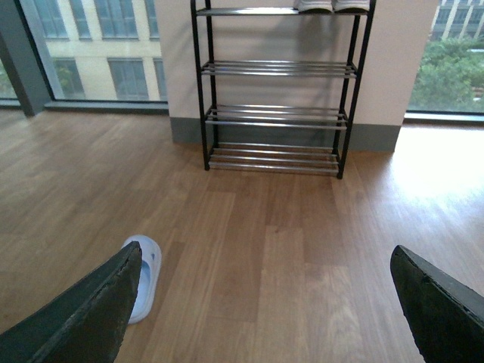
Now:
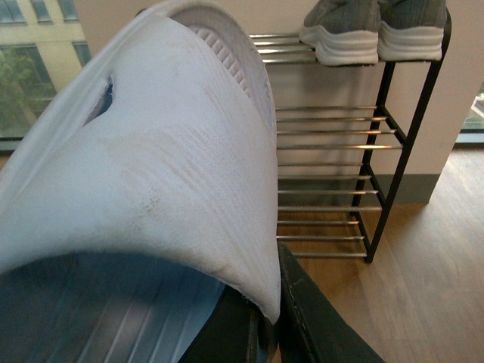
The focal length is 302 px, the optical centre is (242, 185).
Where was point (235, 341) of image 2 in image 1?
on the gripper
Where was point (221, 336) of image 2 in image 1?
on the gripper
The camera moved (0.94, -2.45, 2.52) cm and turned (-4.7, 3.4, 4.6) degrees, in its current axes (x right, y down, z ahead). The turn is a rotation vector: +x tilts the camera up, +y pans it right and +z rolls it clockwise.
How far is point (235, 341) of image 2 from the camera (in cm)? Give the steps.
In image 1: it moves with the camera, so can't triangulate
Depth by eye ≈ 5.9 cm
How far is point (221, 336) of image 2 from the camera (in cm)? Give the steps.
In image 1: it moves with the camera, so can't triangulate
Depth by eye ≈ 6.0 cm
